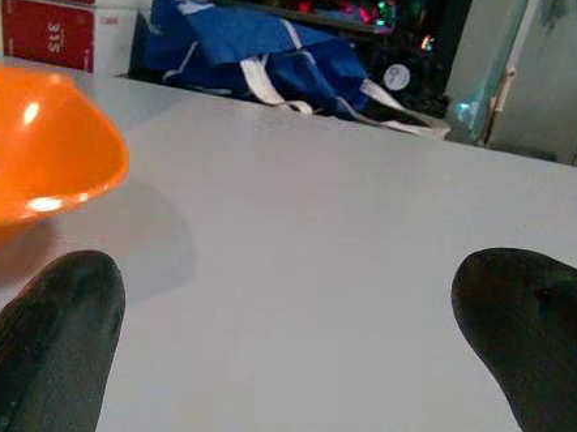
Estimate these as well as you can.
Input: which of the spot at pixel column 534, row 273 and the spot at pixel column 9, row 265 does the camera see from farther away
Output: the spot at pixel column 9, row 265
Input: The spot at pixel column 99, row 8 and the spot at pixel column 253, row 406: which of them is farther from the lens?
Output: the spot at pixel column 99, row 8
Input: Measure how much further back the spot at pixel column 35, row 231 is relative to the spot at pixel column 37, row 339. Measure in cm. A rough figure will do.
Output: 24 centimeters
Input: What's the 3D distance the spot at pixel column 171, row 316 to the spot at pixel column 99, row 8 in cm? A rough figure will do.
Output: 65 centimeters
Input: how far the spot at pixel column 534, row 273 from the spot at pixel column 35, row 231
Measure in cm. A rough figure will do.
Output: 29 centimeters
